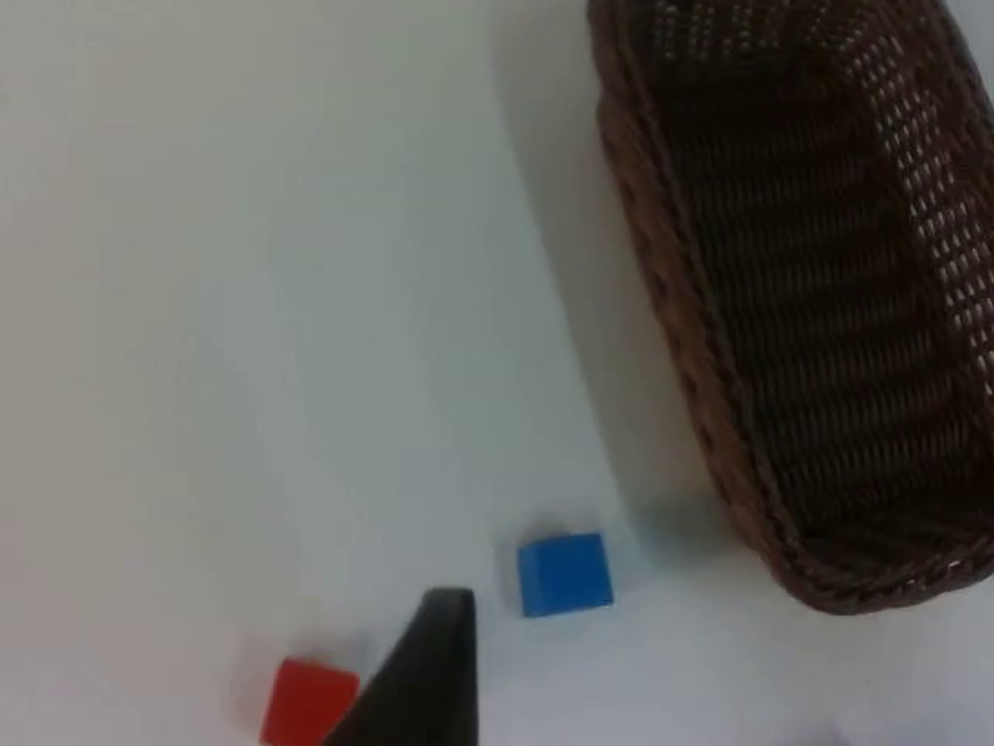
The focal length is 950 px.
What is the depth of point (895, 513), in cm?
42.3
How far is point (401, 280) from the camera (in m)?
0.419
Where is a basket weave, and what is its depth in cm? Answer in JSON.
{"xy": [799, 146], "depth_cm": 48.0}
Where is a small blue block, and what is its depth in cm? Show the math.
Pixel: (564, 574)
Edges: (520, 581), (606, 567)
Span in pixels = √((606 - 520)² + (581 - 567)²) = 87 px
Physical span ≈ 3.5 cm
Distance = focal length · physical span / span in pixels = 950 · 3.5 / 87 = 38.2 cm
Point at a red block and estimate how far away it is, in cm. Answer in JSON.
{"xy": [312, 695], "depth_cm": 33.1}
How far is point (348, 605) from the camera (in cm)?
37.3
